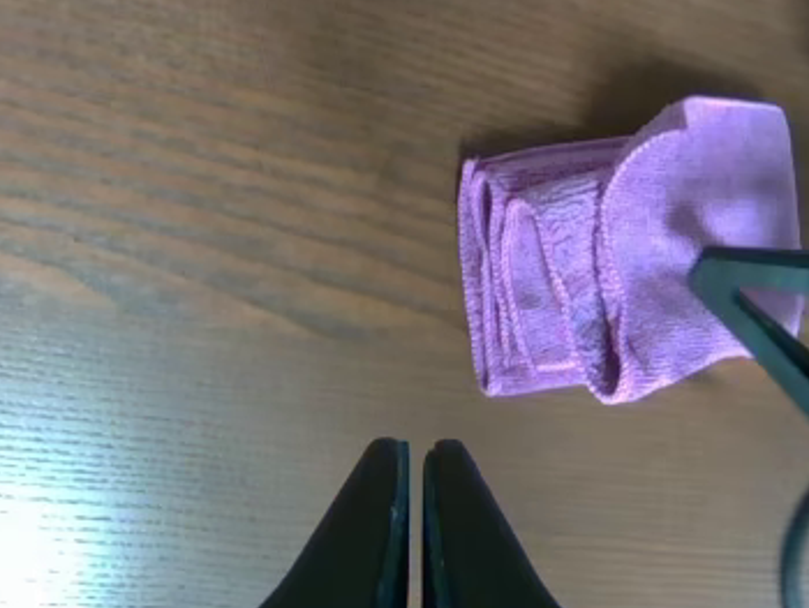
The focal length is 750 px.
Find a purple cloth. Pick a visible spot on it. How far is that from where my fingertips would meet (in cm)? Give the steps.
Where the fingertips would meet: at (405, 476), depth ≈ 9.5 cm
Purple cloth: at (588, 216), depth ≈ 29.2 cm
Forward = object depth - fingertip depth = 29.2 - 9.5 = 19.7 cm
Right of the fingertips ≈ 6.9 cm
Down from the fingertips ≈ -3.1 cm
Total distance = √(forward² + right² + down²) = √(19.7² + 6.9² + (-3.1)²) = 21.1 cm
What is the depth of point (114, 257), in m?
0.286
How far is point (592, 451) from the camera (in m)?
0.343
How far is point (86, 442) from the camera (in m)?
0.282
